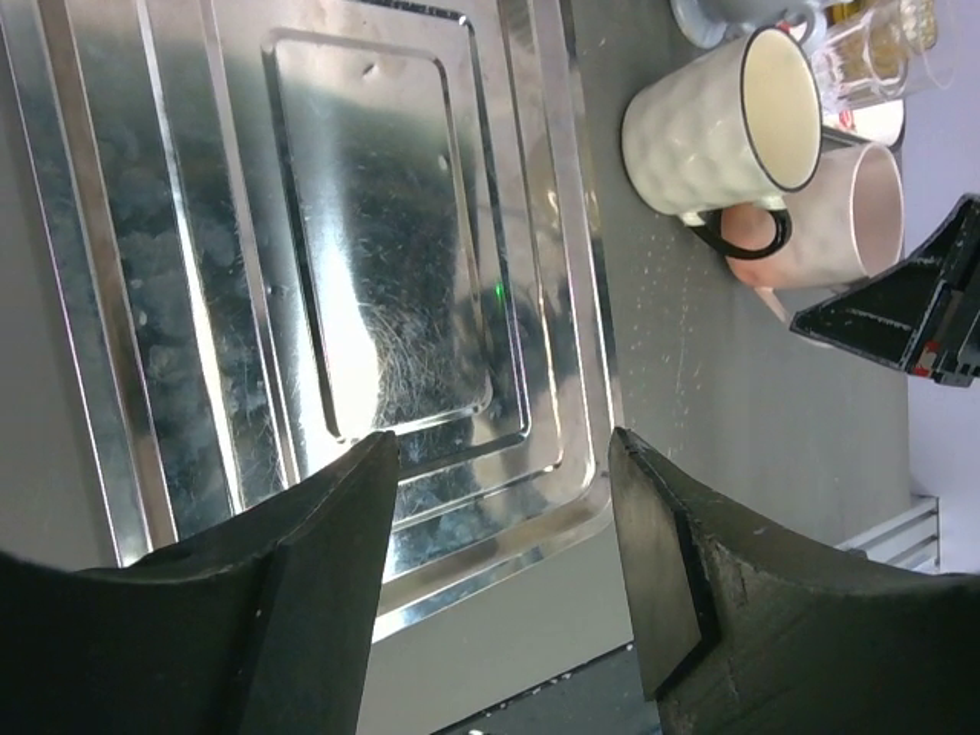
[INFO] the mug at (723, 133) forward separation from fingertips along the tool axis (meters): 0.215
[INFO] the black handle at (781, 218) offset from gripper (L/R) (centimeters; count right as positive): 16.1
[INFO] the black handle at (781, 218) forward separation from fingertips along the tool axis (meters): 0.208
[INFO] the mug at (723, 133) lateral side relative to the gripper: right
